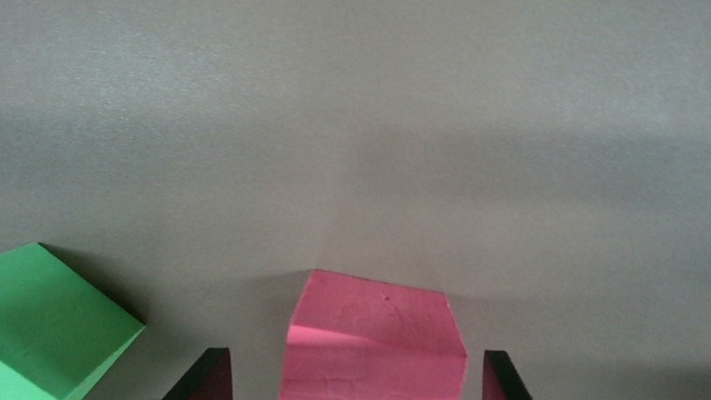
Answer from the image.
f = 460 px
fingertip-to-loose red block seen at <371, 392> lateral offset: 0.6 centimetres to the right
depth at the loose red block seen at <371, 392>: 15.5 centimetres
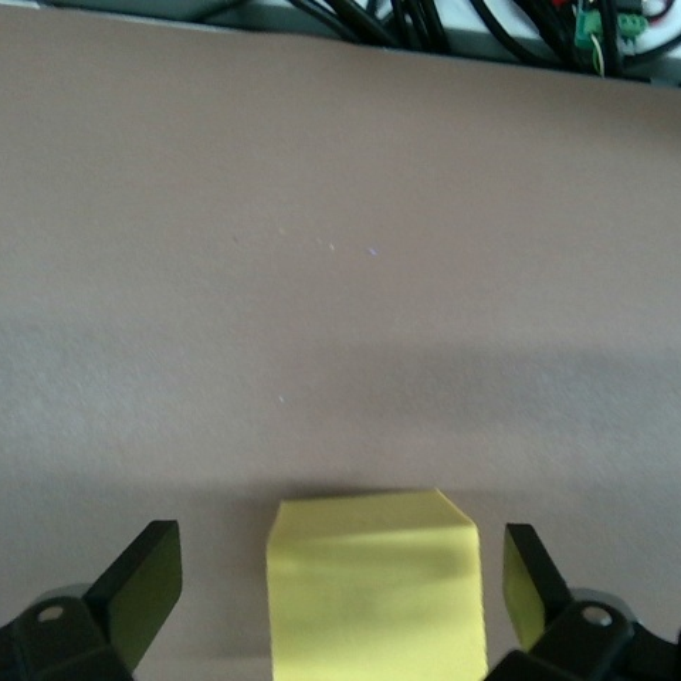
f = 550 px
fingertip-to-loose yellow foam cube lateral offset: 1.0 centimetres to the right
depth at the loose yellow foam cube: 15.7 centimetres
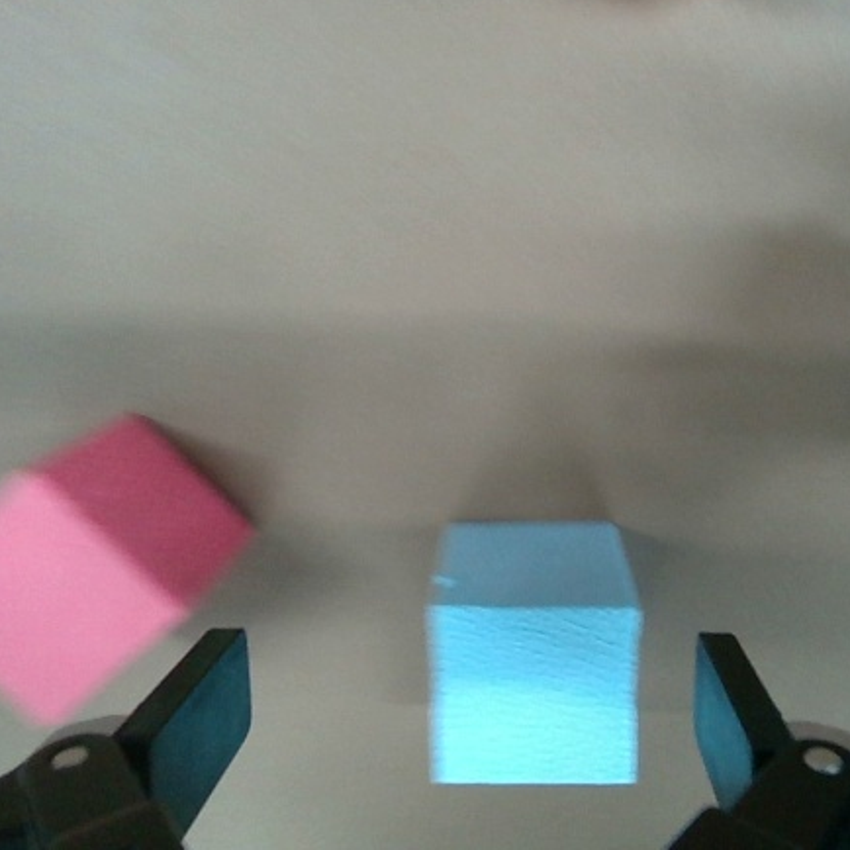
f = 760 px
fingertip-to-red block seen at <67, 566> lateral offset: 11.7 centimetres to the left
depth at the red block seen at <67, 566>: 21.2 centimetres
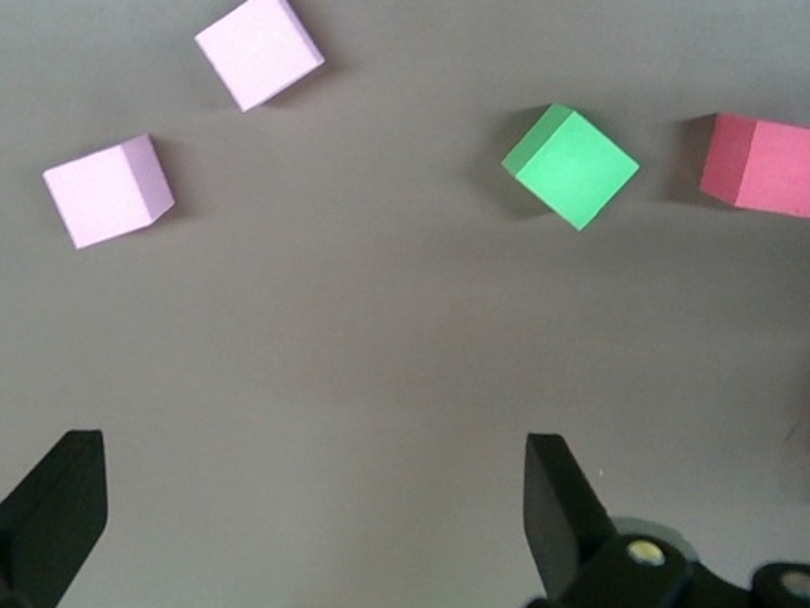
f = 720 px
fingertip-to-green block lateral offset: 15.6 centimetres to the right
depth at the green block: 49.1 centimetres
